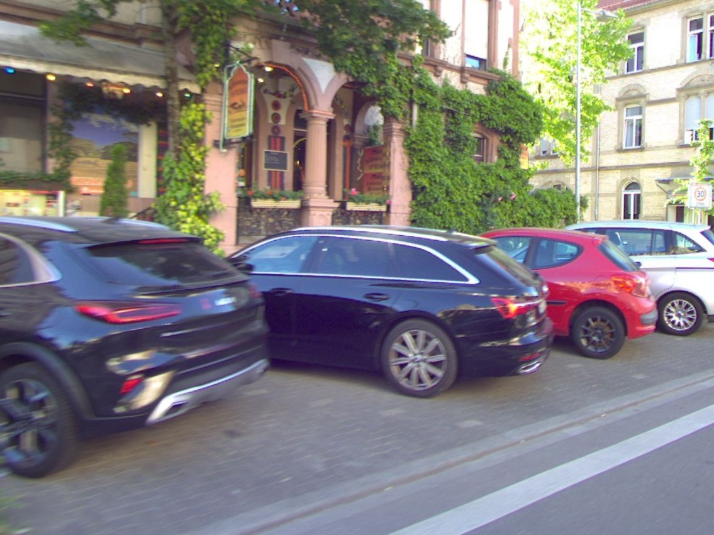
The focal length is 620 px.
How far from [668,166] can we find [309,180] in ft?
77.5

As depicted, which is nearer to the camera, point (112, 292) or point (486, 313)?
point (112, 292)

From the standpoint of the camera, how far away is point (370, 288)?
569cm

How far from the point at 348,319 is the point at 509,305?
1463 mm

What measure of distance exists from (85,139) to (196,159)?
91.3 inches

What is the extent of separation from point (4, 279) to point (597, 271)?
5991 mm

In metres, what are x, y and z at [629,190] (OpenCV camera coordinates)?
(13.97, -3.81, 30.88)

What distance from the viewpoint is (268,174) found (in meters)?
13.0

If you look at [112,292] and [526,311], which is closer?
[112,292]

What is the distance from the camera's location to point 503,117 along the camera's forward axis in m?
16.8

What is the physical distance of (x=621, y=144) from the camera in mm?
30903

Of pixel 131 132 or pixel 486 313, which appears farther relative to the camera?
pixel 131 132

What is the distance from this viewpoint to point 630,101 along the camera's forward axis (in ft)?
100

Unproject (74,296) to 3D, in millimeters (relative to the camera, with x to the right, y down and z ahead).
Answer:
(-1689, 160, 3912)

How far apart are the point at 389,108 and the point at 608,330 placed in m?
6.91

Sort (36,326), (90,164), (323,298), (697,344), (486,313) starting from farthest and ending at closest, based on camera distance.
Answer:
(90,164) → (697,344) → (323,298) → (486,313) → (36,326)

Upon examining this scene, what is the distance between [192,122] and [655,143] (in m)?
25.9

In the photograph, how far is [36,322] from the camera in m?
3.88

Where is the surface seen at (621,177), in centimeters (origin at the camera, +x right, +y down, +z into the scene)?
(1357, -444, 3096)

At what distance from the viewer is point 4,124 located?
10.7 m

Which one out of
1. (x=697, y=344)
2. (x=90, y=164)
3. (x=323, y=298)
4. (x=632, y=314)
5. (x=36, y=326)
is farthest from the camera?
(x=90, y=164)

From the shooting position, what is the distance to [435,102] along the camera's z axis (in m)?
12.8

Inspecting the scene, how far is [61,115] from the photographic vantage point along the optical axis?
10865 millimetres
